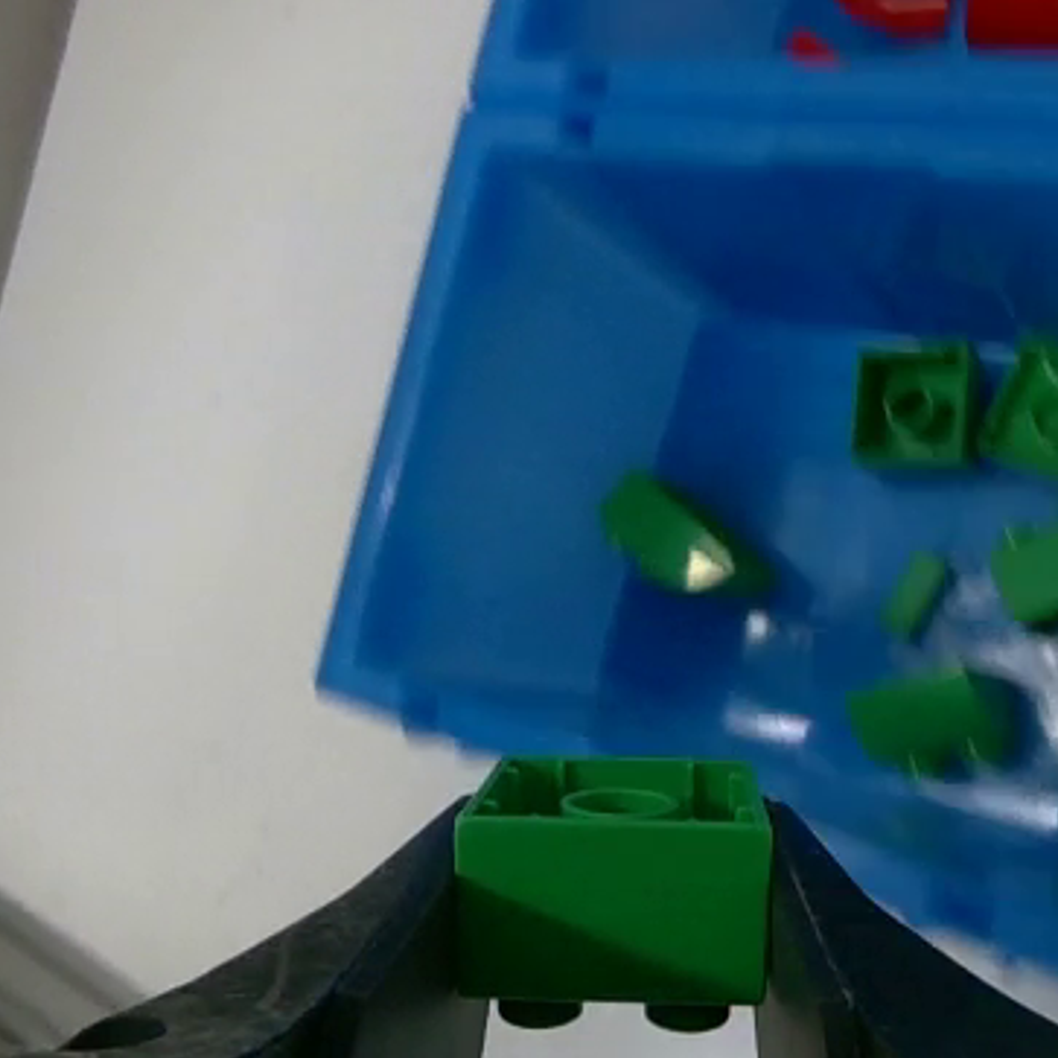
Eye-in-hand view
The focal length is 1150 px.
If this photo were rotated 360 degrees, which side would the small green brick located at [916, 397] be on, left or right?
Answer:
right
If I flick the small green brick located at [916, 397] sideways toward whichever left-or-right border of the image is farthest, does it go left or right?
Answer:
left
